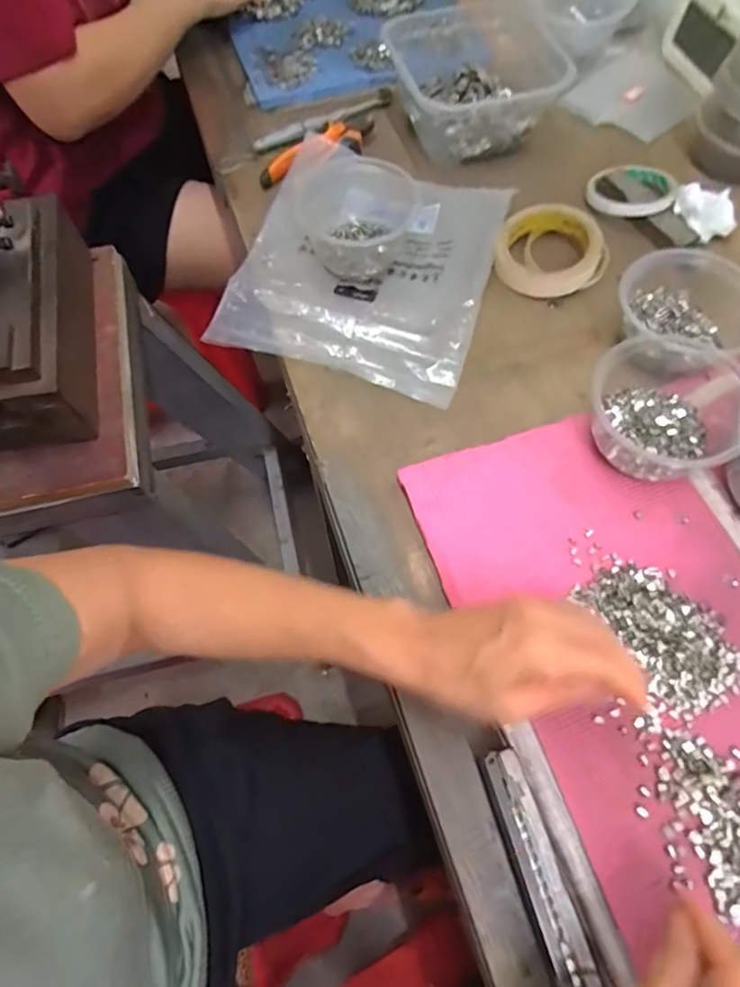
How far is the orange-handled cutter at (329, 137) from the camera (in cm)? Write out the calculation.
Edge pixels: (262, 171), (374, 126)
Actual size across the line of sight ≈ 13.3 cm
Size in pixels = √((374 − 262)² + (171 − 126)²) = 121 px
Focal length ≈ 540 px
Depth = focal length × actual size ÷ size in pixels = 540 × 13.3 ÷ 121 = 59.4 cm
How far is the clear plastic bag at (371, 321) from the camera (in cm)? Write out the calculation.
Edge pixels: (228, 283), (468, 352)
Actual size across the line of sight ≈ 24.3 cm
Size in pixels = √((468 − 228)² + (352 − 283)²) = 250 px
Depth = focal length × actual size ÷ size in pixels = 540 × 24.3 ÷ 250 = 52.5 cm
